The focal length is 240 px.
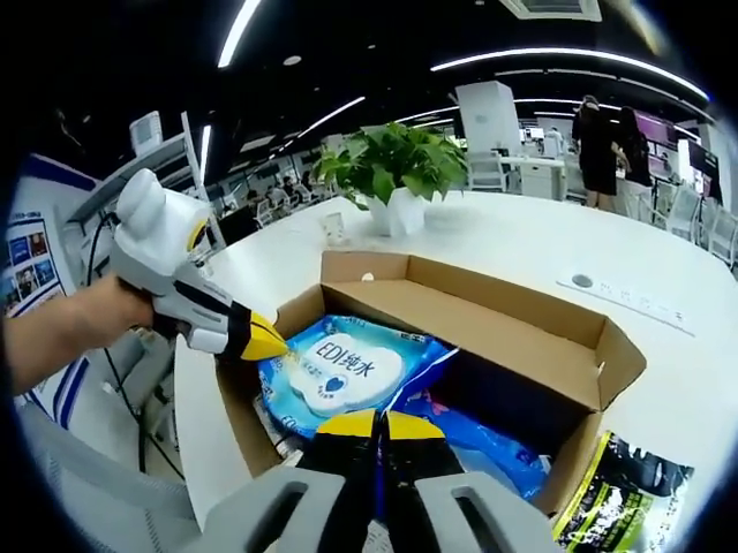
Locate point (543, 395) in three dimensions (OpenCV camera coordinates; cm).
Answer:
(9.7, 5.8, 11.1)

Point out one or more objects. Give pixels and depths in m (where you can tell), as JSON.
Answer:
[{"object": "open brown shoe box", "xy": [543, 334], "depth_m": 0.213}, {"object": "potted plant", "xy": [392, 174], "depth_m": 0.469}, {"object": "dark printed packet", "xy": [623, 495]}]

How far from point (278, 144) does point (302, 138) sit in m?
0.619

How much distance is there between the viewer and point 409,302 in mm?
251

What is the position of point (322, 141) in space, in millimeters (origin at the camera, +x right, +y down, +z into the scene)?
(-1413, -3860, 5036)

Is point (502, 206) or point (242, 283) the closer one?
point (242, 283)

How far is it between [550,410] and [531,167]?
3.061 meters

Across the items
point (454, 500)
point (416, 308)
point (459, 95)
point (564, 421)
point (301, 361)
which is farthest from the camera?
point (459, 95)

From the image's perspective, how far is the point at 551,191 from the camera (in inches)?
82.97

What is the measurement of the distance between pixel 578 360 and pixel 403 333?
157 mm

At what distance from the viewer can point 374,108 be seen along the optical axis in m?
4.613

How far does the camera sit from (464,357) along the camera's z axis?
0.502 ft

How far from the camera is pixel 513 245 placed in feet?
1.472

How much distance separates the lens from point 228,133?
325.3 cm

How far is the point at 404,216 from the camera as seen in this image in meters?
0.585

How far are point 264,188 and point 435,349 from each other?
632.3 centimetres

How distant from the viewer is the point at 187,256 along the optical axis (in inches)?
5.46

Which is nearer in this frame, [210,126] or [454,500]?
[454,500]
